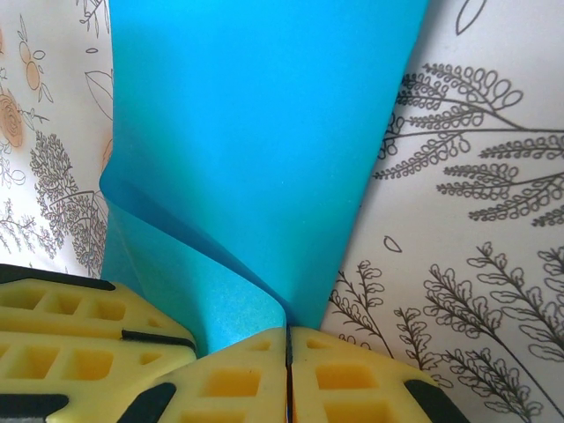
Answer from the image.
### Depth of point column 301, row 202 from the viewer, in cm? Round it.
8 centimetres

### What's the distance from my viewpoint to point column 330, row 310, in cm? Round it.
8 centimetres

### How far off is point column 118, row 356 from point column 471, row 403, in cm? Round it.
8 centimetres

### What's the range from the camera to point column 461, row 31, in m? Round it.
0.06 metres

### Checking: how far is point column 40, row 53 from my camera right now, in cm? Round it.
14 centimetres

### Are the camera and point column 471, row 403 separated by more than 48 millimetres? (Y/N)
Y

